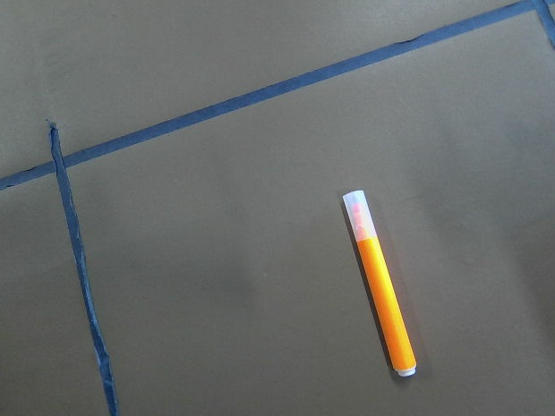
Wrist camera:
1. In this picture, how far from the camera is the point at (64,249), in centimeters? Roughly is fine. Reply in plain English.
The distance between the lens and the point at (64,249) is 34cm.
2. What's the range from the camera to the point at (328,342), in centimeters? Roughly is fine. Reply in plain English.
Looking through the camera, the point at (328,342) is about 31cm away.
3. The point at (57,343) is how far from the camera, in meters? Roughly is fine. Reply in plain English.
From the viewpoint of this photo, the point at (57,343) is 0.33m away.
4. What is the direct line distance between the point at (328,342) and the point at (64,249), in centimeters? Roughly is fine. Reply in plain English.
In the real scene, the point at (328,342) and the point at (64,249) are separated by 22cm, point to point.
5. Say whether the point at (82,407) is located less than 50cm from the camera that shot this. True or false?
True.
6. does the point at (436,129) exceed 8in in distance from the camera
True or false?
True.
